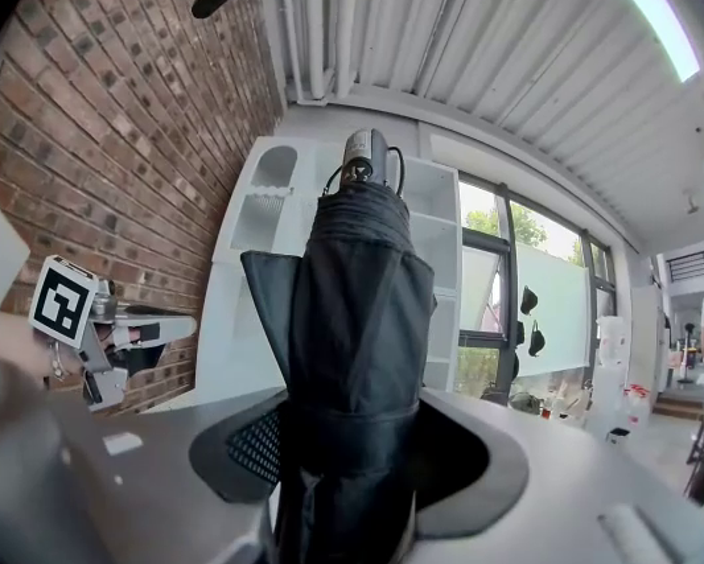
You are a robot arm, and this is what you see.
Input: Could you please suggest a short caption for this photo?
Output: Folded black umbrella in a gripper
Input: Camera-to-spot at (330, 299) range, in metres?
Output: I'd say 0.079m.
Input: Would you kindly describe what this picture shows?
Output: A wide-angle view shows a folded black umbrella held upright in front of a white shelving unit, with a brick wall on the left and windows on the right.
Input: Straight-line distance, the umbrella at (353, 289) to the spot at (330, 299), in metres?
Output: About 0.010m.
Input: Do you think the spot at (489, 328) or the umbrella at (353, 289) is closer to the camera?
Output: Closer: the umbrella at (353, 289)
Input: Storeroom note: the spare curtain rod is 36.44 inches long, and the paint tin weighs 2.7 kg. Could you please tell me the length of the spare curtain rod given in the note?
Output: The spare curtain rod is 36.44 inches long.
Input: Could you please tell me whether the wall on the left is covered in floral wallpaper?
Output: No, it's brick.
